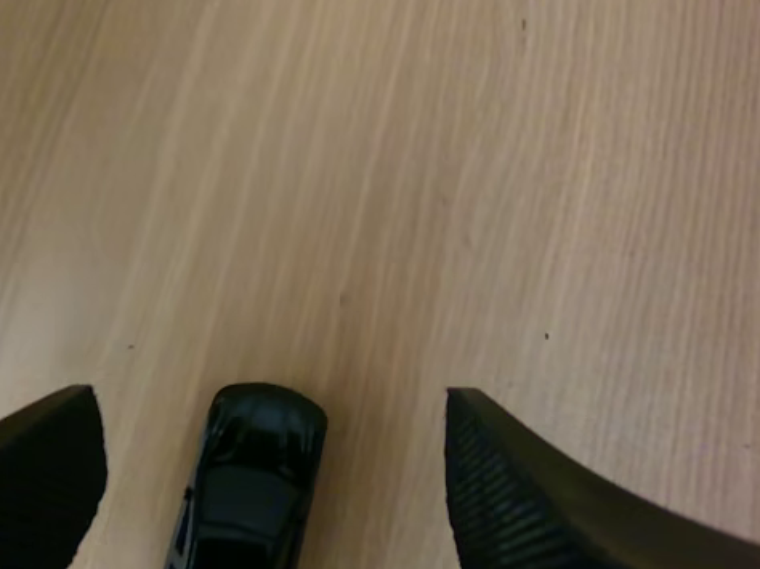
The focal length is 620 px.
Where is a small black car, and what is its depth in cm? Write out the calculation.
Pixel: (241, 516)
Edges: (185, 495), (304, 528)
Span in pixels = sqrt((304 - 185)^2 + (528 - 495)^2) = 123 px
Real span: about 2.7 cm
Distance = focal length * real span / span in pixels = 620 * 2.7 / 123 = 13.6 cm
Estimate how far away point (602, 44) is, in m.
0.17
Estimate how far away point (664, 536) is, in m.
0.06
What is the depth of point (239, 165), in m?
0.16
